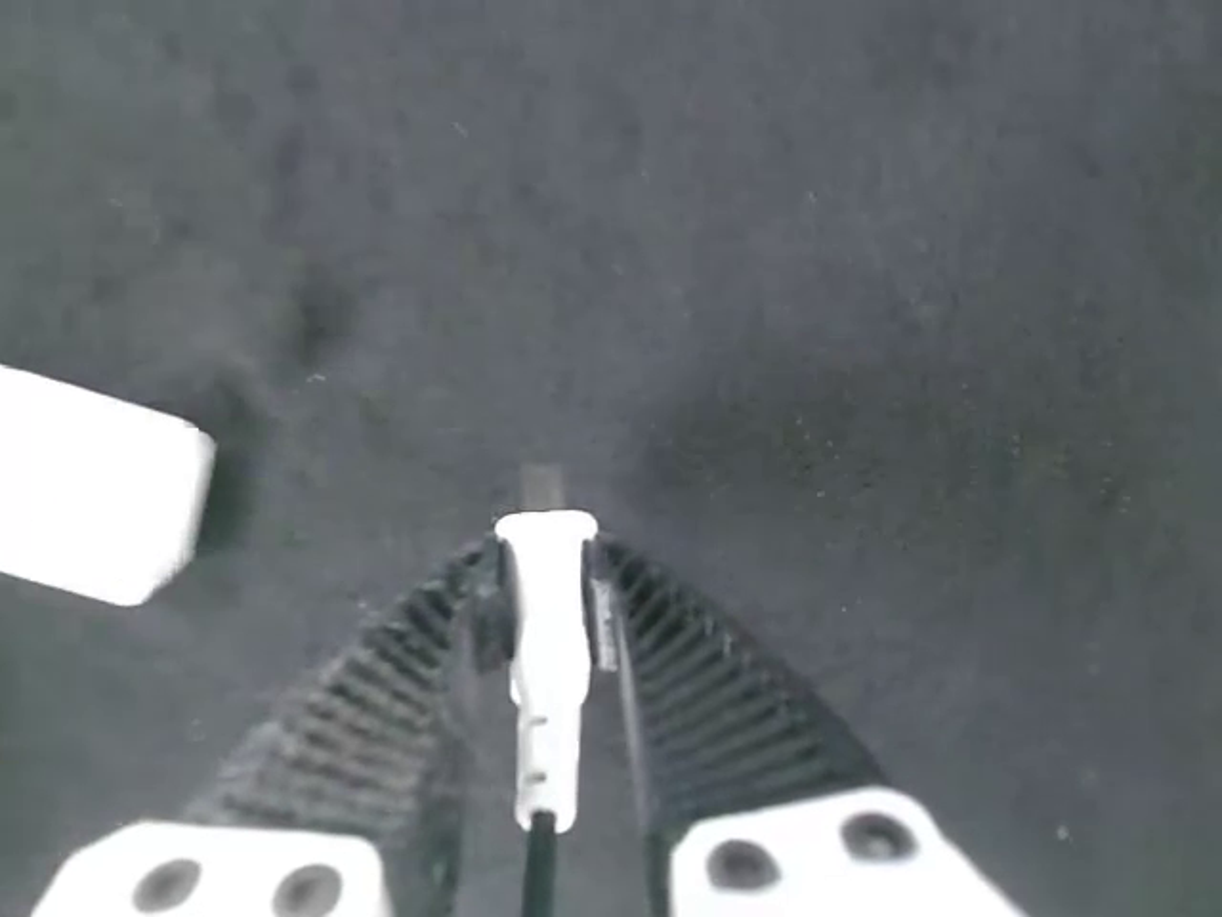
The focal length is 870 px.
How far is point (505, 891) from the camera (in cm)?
18.4
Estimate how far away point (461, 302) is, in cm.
15.5
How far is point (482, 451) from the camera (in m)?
0.162
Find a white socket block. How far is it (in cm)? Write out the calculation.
Position in the image: (104, 476)
Edge pixels: (61, 589), (114, 398)
Apparent size = sqrt((114 - 61)**2 + (589 - 398)**2) = 198 px
True size ~ 3.3 cm
Depth = focal length * true size / apparent size = 870 * 3.3 / 198 = 14.5 cm
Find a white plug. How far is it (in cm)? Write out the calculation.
Position in the image: (545, 543)
Edge pixels: (546, 512), (546, 810)
Apparent size = 810 - 512 = 298 px
True size ~ 4.1 cm
Depth = focal length * true size / apparent size = 870 * 4.1 / 298 = 12.0 cm
